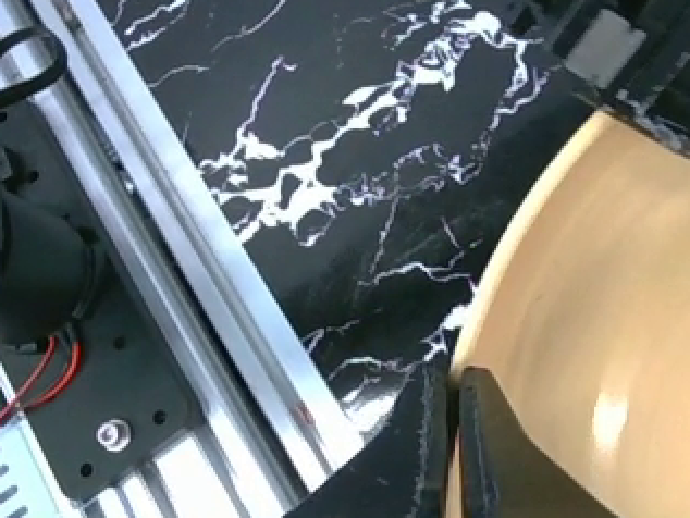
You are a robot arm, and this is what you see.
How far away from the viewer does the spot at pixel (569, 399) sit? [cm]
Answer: I'd estimate 16.6 cm.
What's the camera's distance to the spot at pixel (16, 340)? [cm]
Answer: 39.4 cm.
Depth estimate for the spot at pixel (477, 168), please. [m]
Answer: The camera is 0.373 m from the spot at pixel (477, 168).
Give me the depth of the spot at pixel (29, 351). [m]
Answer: Approximately 0.404 m.
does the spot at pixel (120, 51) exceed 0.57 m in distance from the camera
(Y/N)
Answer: N
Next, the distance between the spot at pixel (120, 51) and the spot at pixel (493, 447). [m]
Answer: approx 0.395 m
